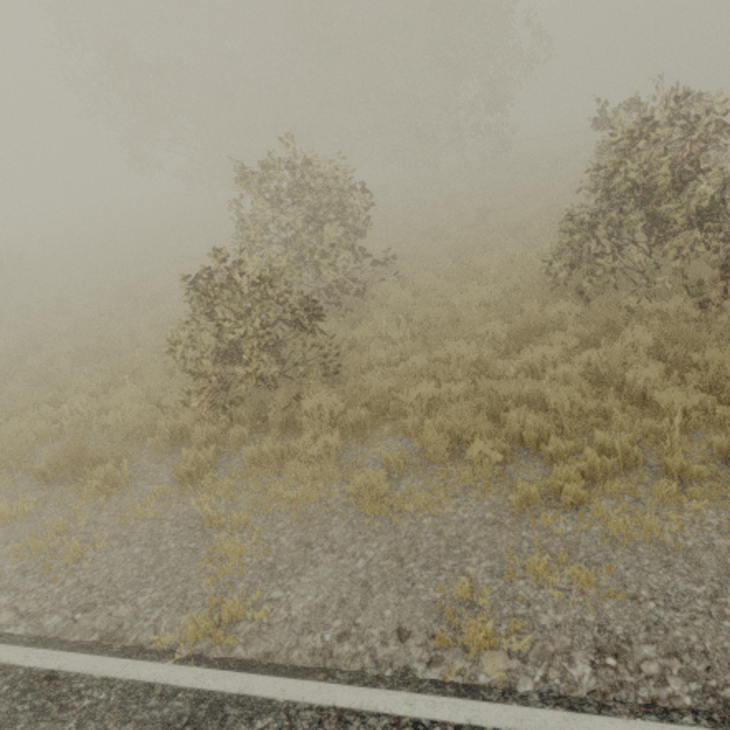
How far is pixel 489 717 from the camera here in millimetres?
3428

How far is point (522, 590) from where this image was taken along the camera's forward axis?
442cm

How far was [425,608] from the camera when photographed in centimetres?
447

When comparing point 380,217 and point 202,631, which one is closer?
point 202,631

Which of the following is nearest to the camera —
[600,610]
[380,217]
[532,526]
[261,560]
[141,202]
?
[600,610]

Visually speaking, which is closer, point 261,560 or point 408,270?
point 261,560

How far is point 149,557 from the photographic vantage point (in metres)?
5.78

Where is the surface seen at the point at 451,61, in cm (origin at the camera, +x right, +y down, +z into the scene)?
(442, -1525, 2603)

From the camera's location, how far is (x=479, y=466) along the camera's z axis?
5.74m

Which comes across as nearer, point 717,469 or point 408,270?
point 717,469

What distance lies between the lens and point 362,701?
3712 millimetres

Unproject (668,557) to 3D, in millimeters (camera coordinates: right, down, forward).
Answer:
(2594, 1639, 4408)

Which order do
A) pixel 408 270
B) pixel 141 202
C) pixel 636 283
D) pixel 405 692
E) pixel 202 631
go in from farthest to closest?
1. pixel 141 202
2. pixel 408 270
3. pixel 636 283
4. pixel 202 631
5. pixel 405 692

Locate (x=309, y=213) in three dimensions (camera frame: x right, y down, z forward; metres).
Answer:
(-1.14, -3.19, 11.15)

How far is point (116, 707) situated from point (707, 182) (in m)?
9.24

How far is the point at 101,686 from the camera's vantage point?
168 inches

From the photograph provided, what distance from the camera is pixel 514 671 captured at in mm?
3797

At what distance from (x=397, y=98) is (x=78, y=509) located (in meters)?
31.0

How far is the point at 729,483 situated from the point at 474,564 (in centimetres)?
266

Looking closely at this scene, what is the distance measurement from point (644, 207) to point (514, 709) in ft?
26.5

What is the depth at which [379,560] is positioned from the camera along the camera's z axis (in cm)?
506

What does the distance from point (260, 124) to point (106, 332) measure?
25269 mm
